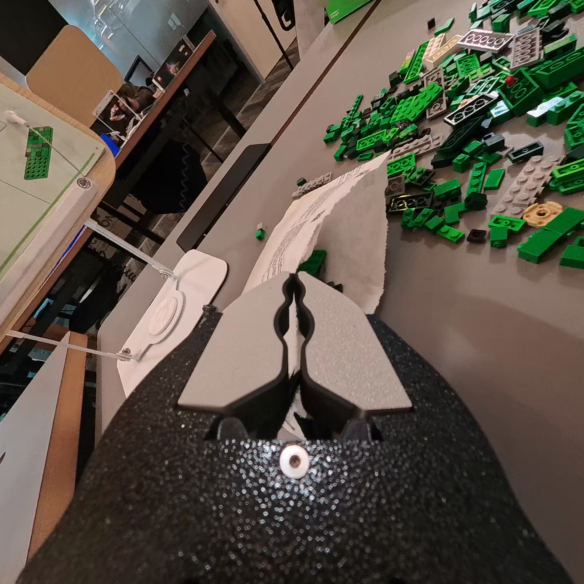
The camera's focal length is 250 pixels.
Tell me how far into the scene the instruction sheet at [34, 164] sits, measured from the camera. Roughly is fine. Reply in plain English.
From the lens, the instruction sheet at [34, 164] is about 10 in away.
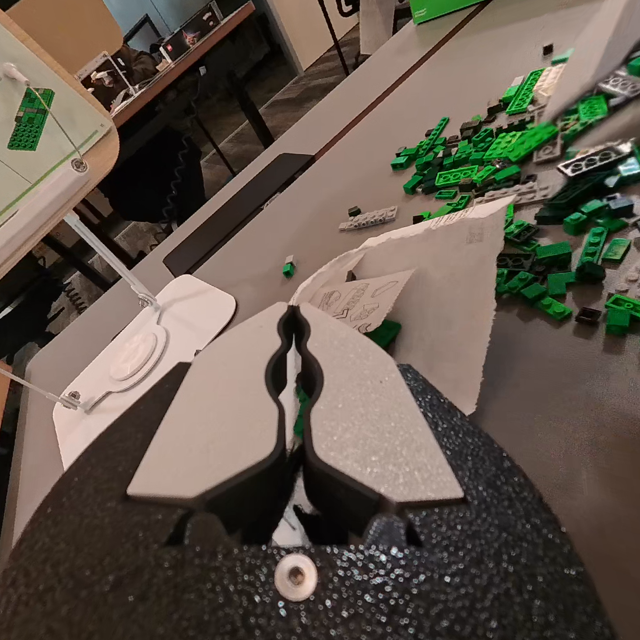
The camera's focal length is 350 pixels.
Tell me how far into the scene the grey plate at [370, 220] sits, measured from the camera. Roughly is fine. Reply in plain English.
From the lens, the grey plate at [370, 220] is about 13 in away.
